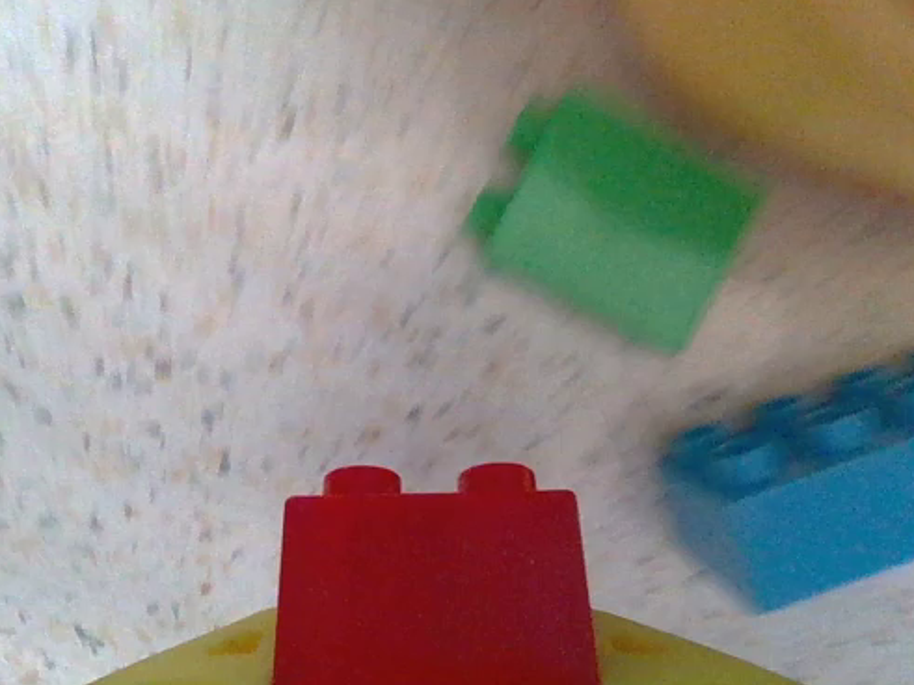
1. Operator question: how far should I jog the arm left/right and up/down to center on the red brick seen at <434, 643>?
0.001 m left; 0.019 m up.
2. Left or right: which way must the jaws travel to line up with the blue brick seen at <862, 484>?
Right.
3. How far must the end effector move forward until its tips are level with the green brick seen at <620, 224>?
0.051 m.
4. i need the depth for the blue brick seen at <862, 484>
0.111 m.
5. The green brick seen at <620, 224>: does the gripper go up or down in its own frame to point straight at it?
Up.
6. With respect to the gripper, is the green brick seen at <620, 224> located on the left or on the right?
Right.
